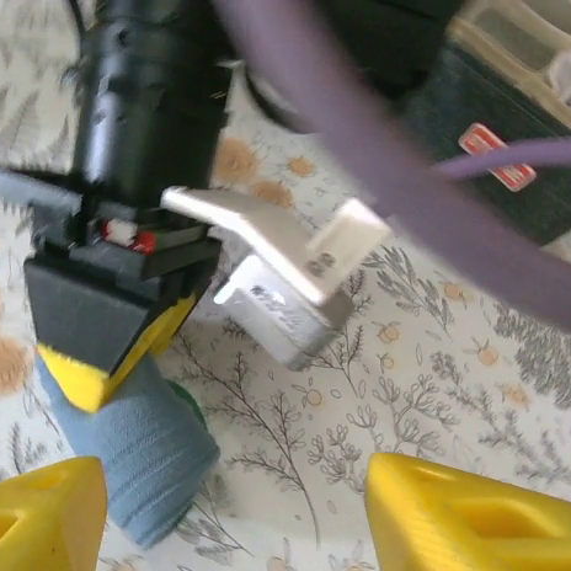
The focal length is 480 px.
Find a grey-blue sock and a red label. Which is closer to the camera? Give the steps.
Grey-blue sock: at (156, 452), depth ≈ 19.6 cm
Red label: at (479, 140), depth ≈ 28.7 cm
Compare the depths: 19.6 < 28.7
Answer: grey-blue sock
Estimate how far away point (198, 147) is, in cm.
18.2
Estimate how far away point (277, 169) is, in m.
0.344
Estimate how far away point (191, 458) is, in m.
0.201
